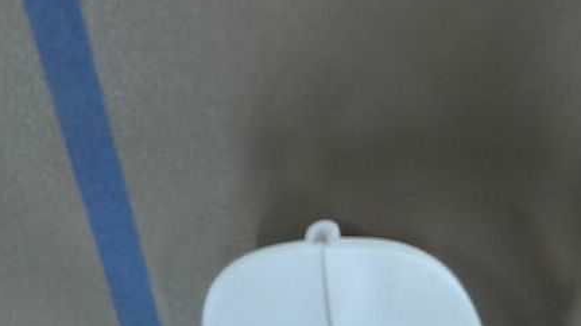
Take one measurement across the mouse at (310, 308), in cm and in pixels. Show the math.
True span ≈ 5.3 cm
Endpoints: (204, 308), (473, 308)
Span in pixels = 473 - 204 = 269 px
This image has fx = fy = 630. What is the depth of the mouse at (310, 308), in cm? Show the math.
Depth = focal length · true span / span in pixels = 630 · 5.3 / 269 = 12.4 cm
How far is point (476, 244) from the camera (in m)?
0.127
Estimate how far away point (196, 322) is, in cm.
14.8
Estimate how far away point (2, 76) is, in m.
0.118
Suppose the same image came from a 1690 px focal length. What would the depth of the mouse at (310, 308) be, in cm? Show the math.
Depth = focal length · true span / span in pixels = 1690 · 5.3 / 269 = 33.3 cm
